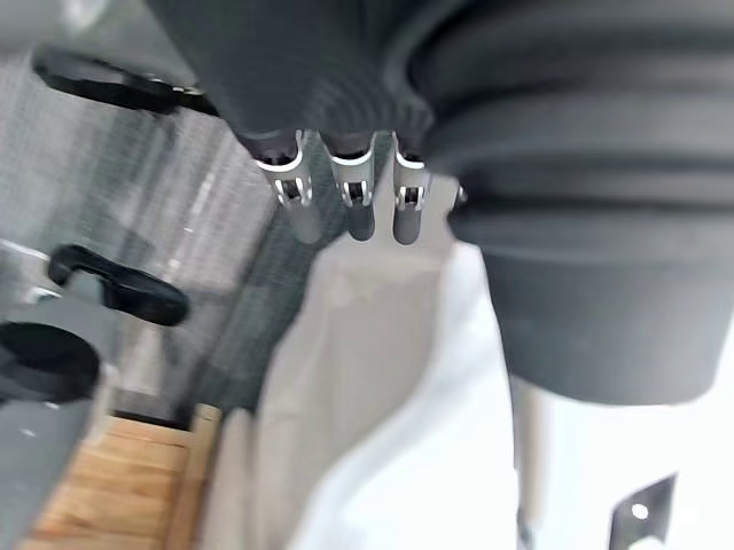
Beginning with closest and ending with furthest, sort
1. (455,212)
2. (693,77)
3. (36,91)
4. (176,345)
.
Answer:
(693,77)
(455,212)
(36,91)
(176,345)

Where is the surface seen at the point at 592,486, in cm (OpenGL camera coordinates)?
(4.7, -4.4, -7.5)

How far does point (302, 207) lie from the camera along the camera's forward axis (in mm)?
144

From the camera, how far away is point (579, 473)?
0.246 ft

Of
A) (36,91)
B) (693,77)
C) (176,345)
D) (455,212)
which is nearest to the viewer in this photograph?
(693,77)

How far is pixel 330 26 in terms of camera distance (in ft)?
0.177

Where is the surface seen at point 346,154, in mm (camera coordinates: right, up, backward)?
(-11, 48, -127)

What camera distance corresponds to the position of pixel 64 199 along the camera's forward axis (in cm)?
55.1

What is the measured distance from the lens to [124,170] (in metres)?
0.564

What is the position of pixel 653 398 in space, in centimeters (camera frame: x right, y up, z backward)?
(5.0, -2.0, -6.3)

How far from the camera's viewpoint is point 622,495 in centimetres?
7.5

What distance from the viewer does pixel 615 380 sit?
0.208 feet

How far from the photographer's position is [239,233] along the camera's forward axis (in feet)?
2.178

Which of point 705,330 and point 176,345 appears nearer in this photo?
point 705,330

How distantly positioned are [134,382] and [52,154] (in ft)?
1.402

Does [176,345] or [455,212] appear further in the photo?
[176,345]

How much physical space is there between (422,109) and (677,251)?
0.047 meters

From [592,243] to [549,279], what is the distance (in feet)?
0.034

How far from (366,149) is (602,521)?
12.7 cm

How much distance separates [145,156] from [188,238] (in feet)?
0.481

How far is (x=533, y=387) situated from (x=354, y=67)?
0.072 m

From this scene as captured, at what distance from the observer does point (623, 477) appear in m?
0.072
